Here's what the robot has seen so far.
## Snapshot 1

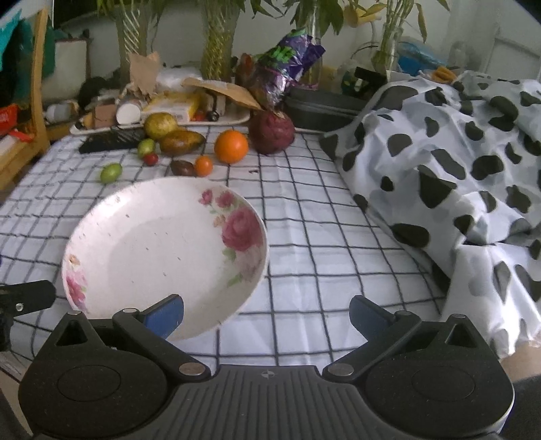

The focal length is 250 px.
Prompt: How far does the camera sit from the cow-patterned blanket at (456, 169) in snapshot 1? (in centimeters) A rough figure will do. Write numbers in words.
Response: Thirty-one centimetres.

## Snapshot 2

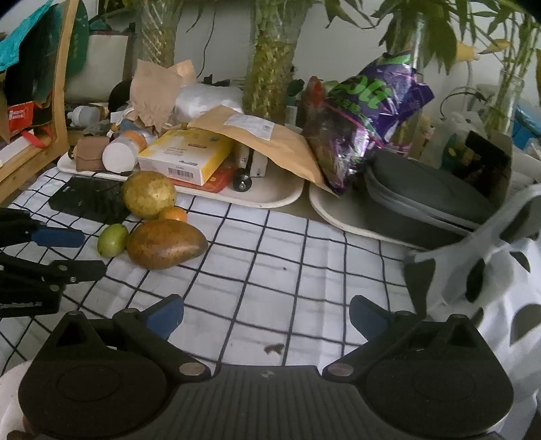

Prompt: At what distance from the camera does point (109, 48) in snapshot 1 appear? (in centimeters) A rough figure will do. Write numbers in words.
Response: Seventy-two centimetres.

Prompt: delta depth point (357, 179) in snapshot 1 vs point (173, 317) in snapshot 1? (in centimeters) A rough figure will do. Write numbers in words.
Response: Twenty-four centimetres.

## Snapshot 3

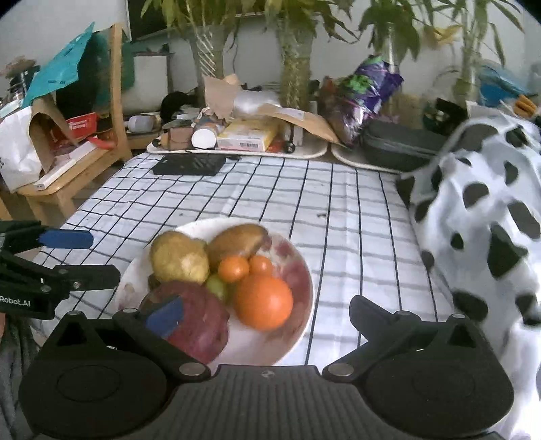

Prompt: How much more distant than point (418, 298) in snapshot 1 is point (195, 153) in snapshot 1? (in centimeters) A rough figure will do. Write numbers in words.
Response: Fifteen centimetres.

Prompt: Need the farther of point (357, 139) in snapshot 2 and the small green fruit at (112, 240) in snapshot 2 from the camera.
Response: Point (357, 139) in snapshot 2.

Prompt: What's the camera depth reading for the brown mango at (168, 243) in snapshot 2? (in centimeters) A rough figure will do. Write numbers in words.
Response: Twenty-one centimetres.

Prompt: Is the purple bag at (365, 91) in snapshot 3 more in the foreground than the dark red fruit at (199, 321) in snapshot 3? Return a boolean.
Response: False

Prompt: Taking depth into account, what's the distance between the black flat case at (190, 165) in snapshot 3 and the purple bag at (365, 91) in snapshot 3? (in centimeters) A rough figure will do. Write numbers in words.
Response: Thirty-eight centimetres.

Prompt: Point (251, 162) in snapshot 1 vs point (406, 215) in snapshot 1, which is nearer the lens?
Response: Point (406, 215) in snapshot 1.

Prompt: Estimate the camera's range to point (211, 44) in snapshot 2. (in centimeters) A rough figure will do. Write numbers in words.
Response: Seventy-three centimetres.

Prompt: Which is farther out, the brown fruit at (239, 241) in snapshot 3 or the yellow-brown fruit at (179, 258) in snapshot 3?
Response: The brown fruit.

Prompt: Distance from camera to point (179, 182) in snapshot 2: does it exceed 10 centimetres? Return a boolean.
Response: True

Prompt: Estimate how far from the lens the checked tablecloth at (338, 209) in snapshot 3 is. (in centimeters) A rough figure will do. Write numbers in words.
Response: Thirty-six centimetres.

